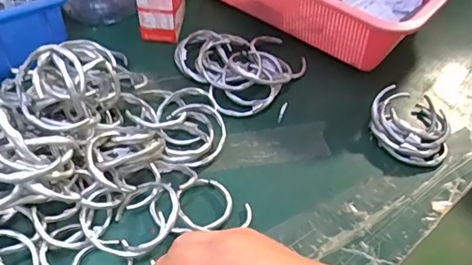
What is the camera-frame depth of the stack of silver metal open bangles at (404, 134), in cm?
44.6
